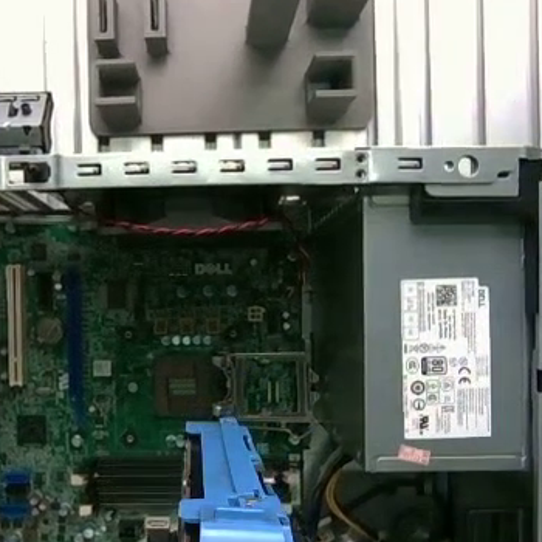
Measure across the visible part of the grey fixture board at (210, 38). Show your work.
True size ≈ 20.6 cm
Edge pixels: (89, 38), (372, 38)
Size in pixels = 372 - 89 = 283 px
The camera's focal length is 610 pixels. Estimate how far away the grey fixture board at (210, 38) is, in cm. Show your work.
Distance = focal length × true size / size in pixels = 610 × 20.6 / 283 = 44.4 cm
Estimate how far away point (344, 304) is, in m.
0.34
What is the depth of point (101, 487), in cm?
43.9
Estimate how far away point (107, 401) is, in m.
0.44
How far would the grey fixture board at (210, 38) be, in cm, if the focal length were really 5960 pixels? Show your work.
Distance = focal length × true size / size in pixels = 5960 × 20.6 / 283 = 433.8 cm
